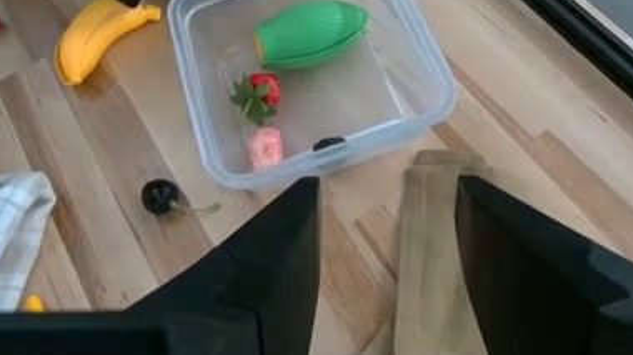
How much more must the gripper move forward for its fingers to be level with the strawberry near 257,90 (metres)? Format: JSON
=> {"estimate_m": 0.278}
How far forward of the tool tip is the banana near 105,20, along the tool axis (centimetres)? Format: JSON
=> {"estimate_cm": 34.2}
